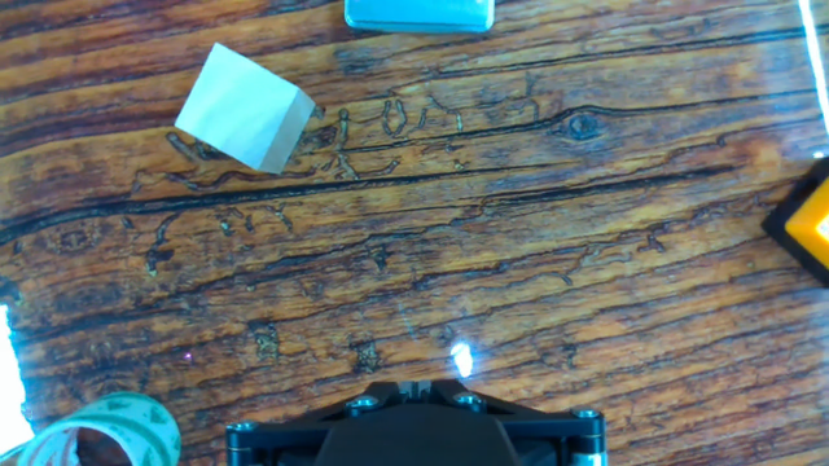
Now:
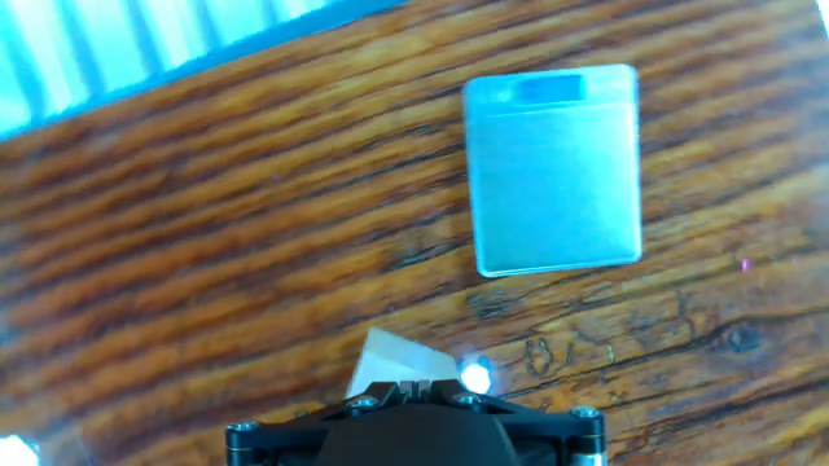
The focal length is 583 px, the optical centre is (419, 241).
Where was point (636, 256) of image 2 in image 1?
[487, 26]
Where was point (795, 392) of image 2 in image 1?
[628, 186]
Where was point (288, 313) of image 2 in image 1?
[172, 42]
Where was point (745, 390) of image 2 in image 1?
[580, 176]
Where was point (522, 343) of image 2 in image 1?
[381, 102]
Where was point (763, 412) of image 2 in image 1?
[595, 200]
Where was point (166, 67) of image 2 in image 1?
out of view
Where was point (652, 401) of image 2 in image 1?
[491, 174]
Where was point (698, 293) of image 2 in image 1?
[546, 77]
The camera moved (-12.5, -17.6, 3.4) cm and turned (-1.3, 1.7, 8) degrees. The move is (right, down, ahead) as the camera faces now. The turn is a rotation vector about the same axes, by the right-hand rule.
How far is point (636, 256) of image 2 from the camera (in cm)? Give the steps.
In image 1: (487, 26)
Lens distortion: small
With the camera's turn undone = (487, 26) rotated by (1.3, -1.7, -8) degrees = (438, 5)
Disparity in y = 5 - 256 = -251 px
Pixels from centre = 5 - 241 = -236 px
Depth = (focal length × move down - pixels from centre × move ahead) / disparity = (583 × (-17.6) - (-236) × 3.4) / (-251) = (-10260.8 - (-802.4)) / (-251) = -9458.4 / (-251) = 37.7 cm
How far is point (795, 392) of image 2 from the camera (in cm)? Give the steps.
In image 1: (628, 186)
Lens distortion: small
With the camera's turn undone = (628, 186) rotated by (1.3, -1.7, -8) degrees = (599, 146)
Disparity in y = 146 - 392 = -246 px
Pixels from centre = 146 - 241 = -95 px
Depth = (focal length × move down - pixels from centre × move ahead) / disparity = (583 × (-17.6) - (-95) × 3.4) / (-246) = (-10260.8 - (-323)) / (-246) = -9937.8 / (-246) = 40.4 cm
